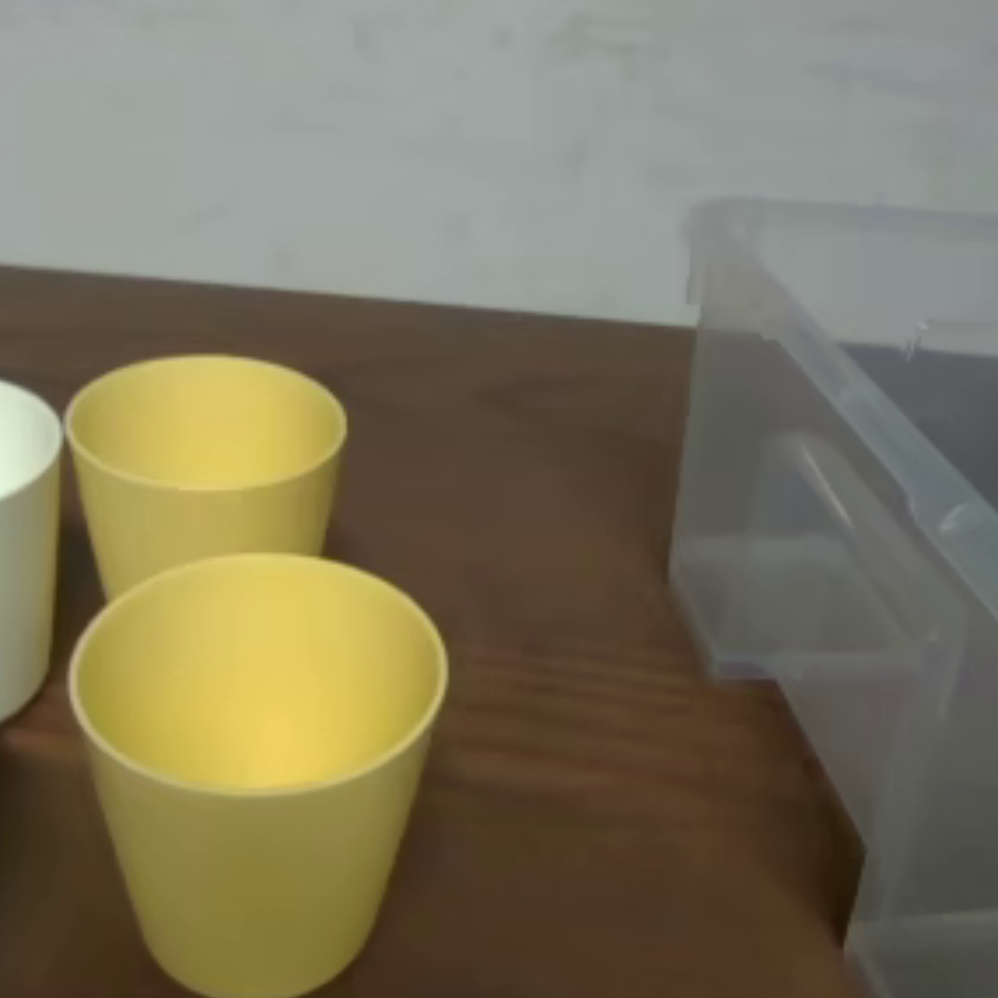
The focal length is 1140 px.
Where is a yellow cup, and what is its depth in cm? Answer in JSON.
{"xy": [260, 674], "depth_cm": 27.3}
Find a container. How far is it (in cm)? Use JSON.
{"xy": [968, 376], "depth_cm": 40.9}
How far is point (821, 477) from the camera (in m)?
0.274
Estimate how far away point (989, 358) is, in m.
0.405
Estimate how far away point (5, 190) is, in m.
0.572
